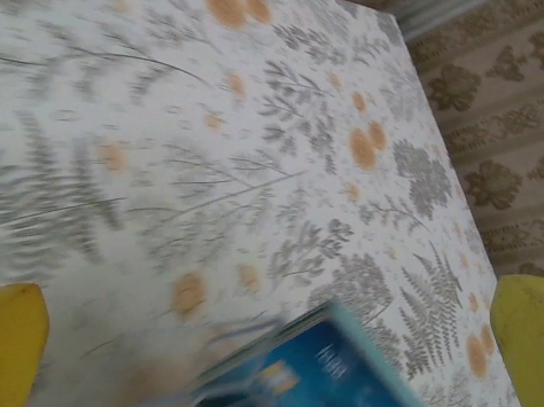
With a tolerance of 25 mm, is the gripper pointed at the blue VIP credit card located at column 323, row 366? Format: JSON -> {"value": false}
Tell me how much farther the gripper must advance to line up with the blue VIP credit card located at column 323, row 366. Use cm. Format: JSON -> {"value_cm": 2}
